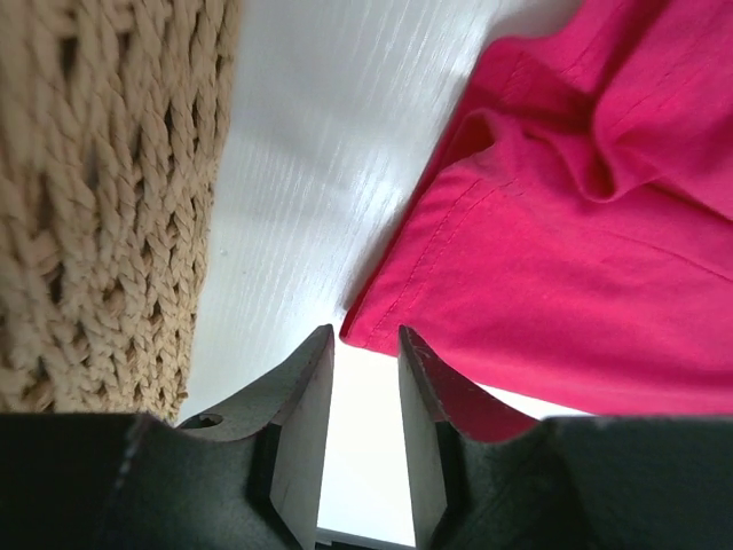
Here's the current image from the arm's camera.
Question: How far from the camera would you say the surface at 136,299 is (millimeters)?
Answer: Around 130 millimeters

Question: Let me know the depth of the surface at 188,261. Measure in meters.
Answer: Around 0.18 meters

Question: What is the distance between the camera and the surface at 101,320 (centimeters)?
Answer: Around 11 centimeters

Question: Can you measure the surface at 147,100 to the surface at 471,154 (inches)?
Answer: Around 4 inches

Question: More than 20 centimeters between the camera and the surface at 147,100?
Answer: No

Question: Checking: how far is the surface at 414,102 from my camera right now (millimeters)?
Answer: Around 161 millimeters

